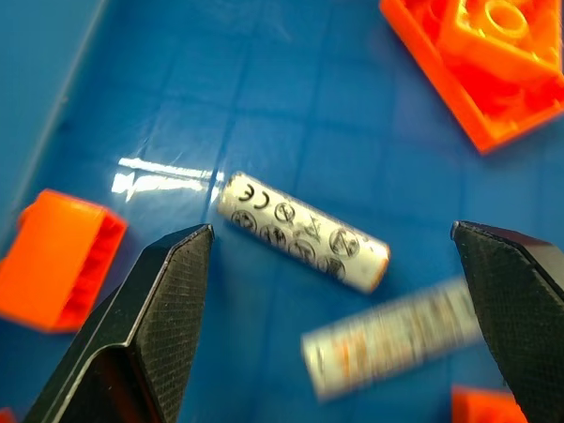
What is the depth value of the spot at x=371, y=31?
[a] 135 millimetres
[b] 75 millimetres
a
How far away does the spot at x=523, y=257 sit from the point where this was shot?
[a] 72 millimetres
[b] 48 millimetres
a
Which one is farther, camera-wise: the spot at x=358, y=250 or the spot at x=185, y=17?
[a] the spot at x=358, y=250
[b] the spot at x=185, y=17
b
Estimate depth: the spot at x=125, y=195.
[a] 112 millimetres
[b] 355 millimetres
[c] 199 millimetres
[d] 634 millimetres
a
